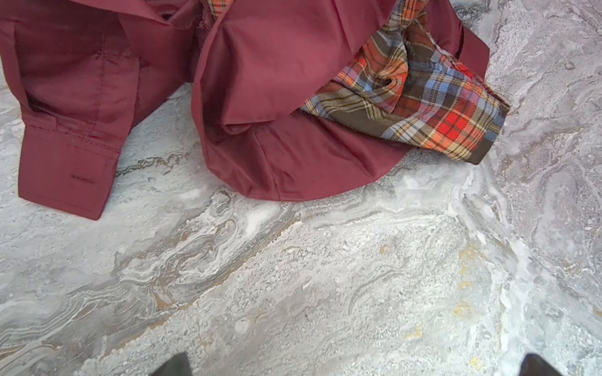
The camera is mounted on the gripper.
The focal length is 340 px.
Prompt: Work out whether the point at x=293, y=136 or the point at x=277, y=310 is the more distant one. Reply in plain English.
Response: That's the point at x=293, y=136.

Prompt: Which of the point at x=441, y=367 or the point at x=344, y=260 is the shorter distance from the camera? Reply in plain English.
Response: That would be the point at x=441, y=367.

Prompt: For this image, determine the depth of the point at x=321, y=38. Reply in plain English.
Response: Estimated at 26.7 centimeters.

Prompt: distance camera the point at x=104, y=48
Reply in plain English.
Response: The depth is 28.1 centimeters.

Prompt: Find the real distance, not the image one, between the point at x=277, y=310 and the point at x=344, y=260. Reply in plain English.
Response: Roughly 6.2 centimeters.

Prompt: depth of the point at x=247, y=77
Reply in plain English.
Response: It's about 26.0 centimeters away.

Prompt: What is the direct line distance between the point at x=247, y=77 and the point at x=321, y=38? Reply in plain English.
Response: I'd say 6.5 centimeters.

